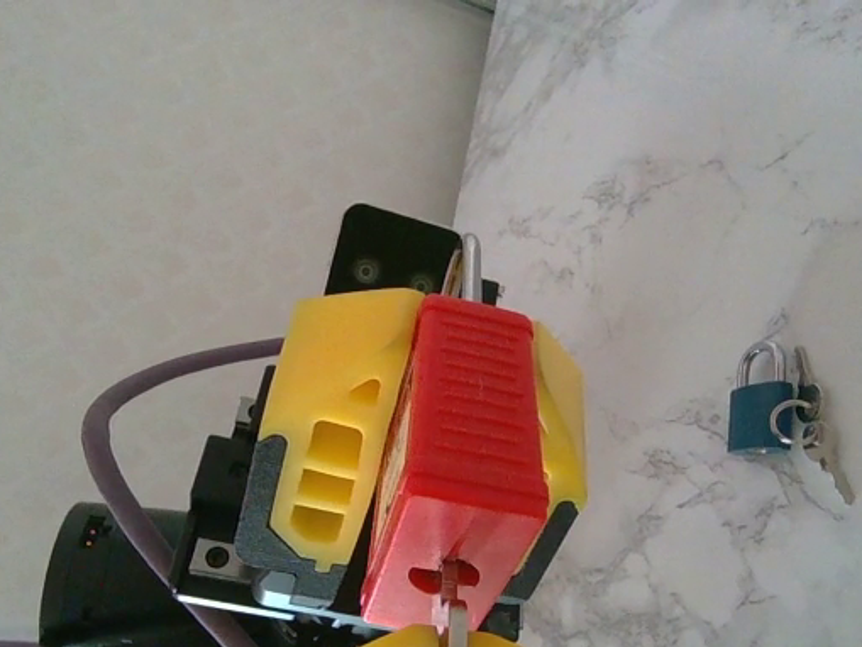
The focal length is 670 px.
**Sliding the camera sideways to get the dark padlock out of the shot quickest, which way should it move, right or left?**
left

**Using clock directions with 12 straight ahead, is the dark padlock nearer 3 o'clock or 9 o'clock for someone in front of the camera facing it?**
9 o'clock

